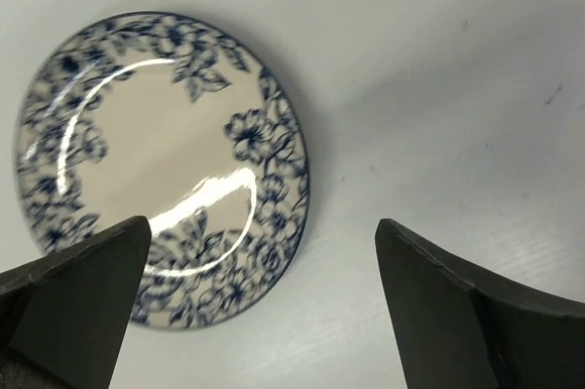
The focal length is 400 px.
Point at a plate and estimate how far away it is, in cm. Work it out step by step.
Pixel: (153, 117)
Edges: (39, 68), (289, 261)
Size in the image = √((289 − 39)² + (261 − 68)²) = 316 px
Physical size ≈ 21.7 cm
Depth = focal length × physical size / size in the image = 400 × 21.7 / 316 = 27.5 cm
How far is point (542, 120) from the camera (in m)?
0.230
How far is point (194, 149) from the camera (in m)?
0.273
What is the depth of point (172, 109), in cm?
27.2
